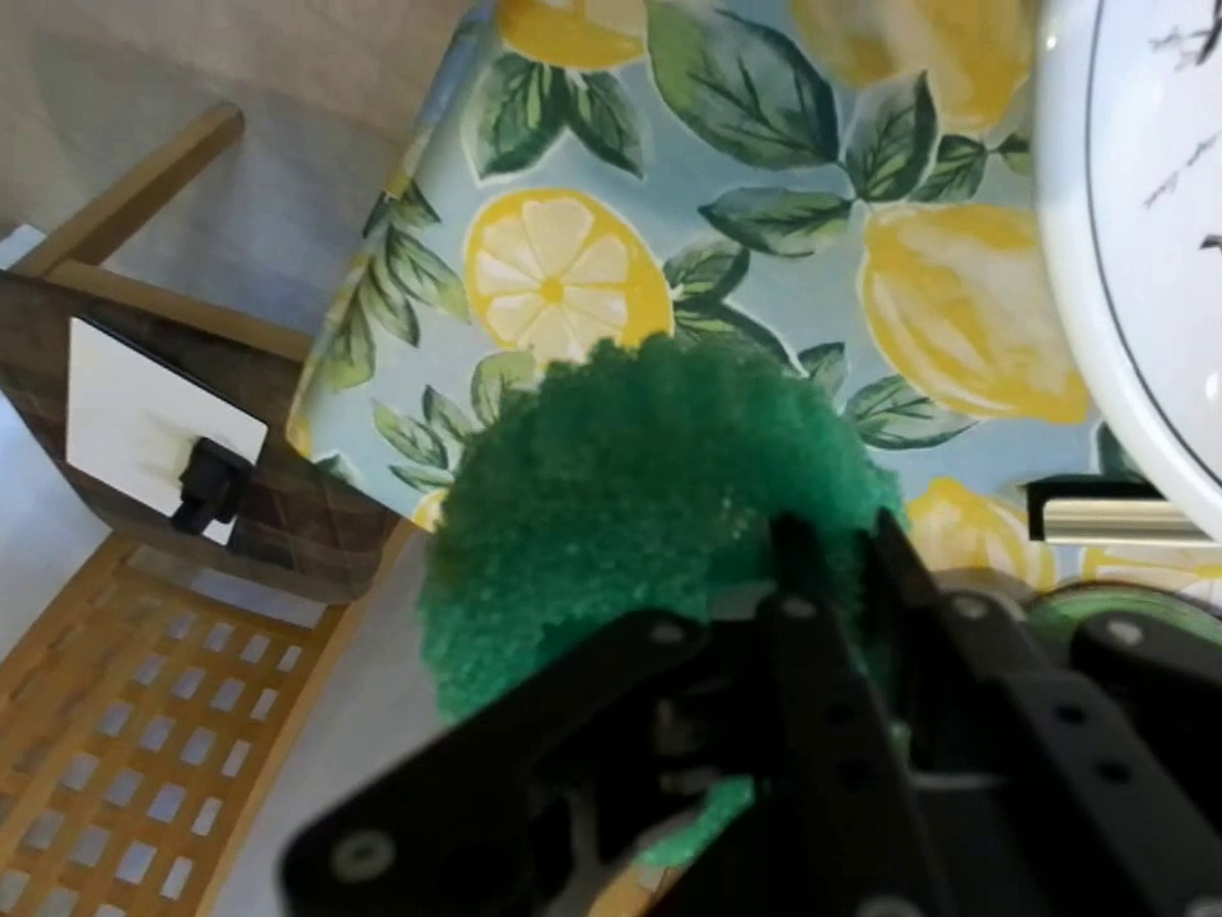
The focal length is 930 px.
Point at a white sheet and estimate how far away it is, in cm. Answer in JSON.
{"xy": [135, 420], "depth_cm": 100.4}
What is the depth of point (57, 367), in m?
0.98
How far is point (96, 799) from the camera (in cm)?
106.7
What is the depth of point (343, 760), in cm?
130.0
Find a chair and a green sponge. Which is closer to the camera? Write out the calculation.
Chair: pixel (155, 664), depth ≈ 116.0 cm
Green sponge: pixel (612, 484), depth ≈ 15.2 cm
Comparison: 15.2 < 116.0
Answer: green sponge
